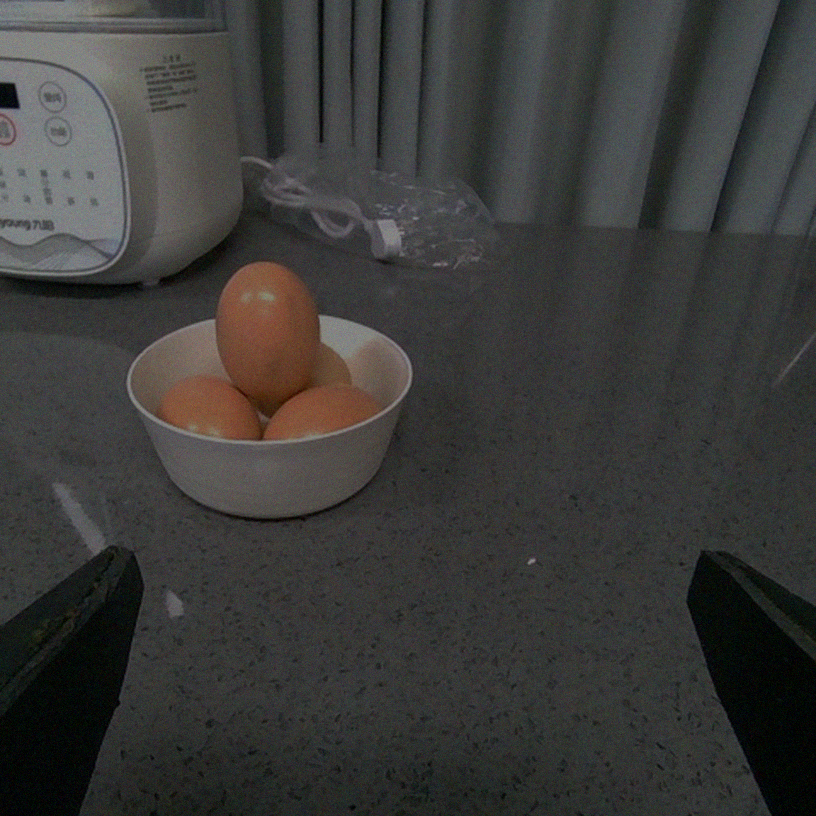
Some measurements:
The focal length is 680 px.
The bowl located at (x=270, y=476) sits 6.1 inches from the gripper's fingertips.
